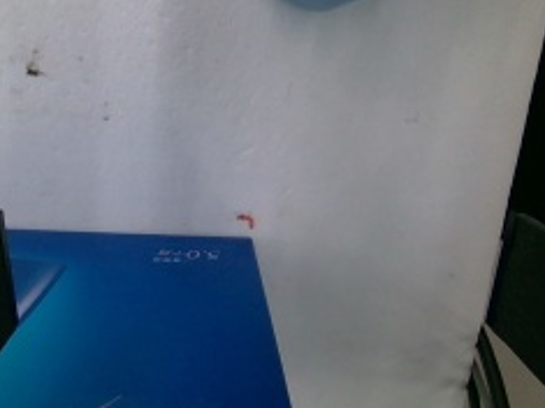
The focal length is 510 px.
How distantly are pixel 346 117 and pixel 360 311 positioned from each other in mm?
117

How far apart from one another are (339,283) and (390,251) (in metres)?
0.034

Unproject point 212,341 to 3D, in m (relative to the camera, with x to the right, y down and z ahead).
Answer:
(-0.022, 0.049, 0.177)

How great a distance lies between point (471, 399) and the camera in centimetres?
33.1

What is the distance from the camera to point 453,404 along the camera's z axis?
0.338m

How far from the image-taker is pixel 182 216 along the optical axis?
276mm

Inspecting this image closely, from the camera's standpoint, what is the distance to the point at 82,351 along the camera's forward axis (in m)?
0.162

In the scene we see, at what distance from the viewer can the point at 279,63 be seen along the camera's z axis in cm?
26.0

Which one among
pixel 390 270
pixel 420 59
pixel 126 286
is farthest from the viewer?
pixel 390 270

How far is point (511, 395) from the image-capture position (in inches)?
46.15

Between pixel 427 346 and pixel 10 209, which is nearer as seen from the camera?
pixel 10 209

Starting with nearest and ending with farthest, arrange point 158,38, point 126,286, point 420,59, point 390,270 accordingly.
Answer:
point 126,286 → point 158,38 → point 420,59 → point 390,270

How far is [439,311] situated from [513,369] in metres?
0.981

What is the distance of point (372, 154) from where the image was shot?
0.922ft

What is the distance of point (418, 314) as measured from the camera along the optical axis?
12.38 inches

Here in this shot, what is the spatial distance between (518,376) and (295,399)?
101.8 centimetres

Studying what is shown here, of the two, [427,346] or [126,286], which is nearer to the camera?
[126,286]

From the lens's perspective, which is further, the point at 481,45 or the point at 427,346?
the point at 427,346

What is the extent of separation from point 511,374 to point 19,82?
1.198 metres

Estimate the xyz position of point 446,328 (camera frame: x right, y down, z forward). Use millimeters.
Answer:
(105, 76, 320)

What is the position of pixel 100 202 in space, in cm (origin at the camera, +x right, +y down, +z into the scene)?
(-9.4, -0.1, 26.7)

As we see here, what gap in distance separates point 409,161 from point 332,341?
0.383ft

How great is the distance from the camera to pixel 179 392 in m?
0.148
